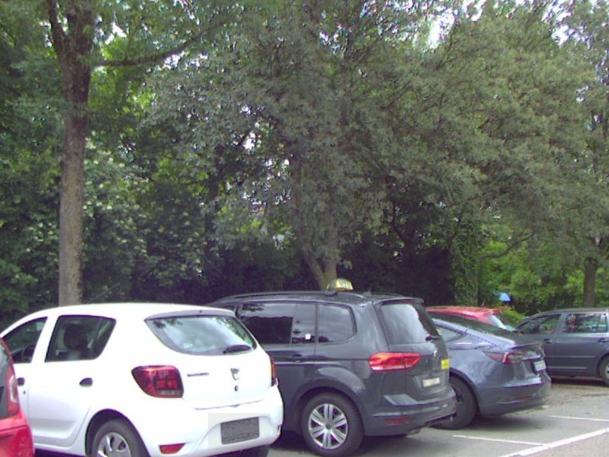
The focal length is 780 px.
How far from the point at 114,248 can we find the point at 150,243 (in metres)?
2.81

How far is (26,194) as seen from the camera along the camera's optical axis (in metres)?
15.6

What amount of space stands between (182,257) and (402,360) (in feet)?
41.1

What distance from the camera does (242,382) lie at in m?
6.37

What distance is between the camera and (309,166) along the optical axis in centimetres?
1376

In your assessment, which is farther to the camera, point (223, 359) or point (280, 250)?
point (280, 250)

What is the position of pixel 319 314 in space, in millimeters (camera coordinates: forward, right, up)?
(8235, 143, -866)

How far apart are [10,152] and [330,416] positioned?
11113mm

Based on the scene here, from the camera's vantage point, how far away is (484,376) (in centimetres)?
984

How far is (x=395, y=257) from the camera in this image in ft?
84.5

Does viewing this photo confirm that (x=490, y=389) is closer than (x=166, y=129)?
Yes

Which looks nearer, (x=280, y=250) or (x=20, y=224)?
(x=20, y=224)

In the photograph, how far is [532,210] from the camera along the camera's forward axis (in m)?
18.6

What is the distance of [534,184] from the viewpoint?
55.4ft

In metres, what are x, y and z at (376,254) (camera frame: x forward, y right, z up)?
(25.05, 2.13, -0.81)

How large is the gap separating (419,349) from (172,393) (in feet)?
9.91

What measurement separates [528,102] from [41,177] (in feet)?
32.3

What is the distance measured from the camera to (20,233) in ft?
52.1

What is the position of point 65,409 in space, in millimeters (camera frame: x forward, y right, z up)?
(6287, -2006, -1470)

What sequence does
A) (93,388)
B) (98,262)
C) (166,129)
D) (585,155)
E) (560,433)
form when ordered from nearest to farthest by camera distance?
(93,388) → (560,433) → (98,262) → (166,129) → (585,155)

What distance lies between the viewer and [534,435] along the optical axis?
9344 mm

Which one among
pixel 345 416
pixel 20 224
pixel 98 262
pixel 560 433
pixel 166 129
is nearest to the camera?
pixel 345 416

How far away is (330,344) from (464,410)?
8.86 feet
